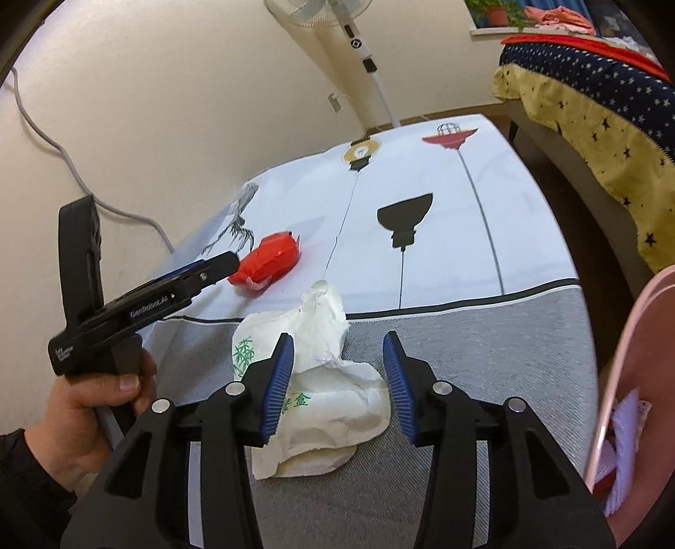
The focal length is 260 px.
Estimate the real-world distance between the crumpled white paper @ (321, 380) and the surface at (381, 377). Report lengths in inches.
~1.3 inches
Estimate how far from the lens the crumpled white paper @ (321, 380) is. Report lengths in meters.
~0.132 meters
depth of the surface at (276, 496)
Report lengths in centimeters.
~10.8 centimeters
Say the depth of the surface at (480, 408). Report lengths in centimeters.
~6.8 centimeters
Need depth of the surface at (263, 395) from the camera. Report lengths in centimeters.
~7.9 centimeters
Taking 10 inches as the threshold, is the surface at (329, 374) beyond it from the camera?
No
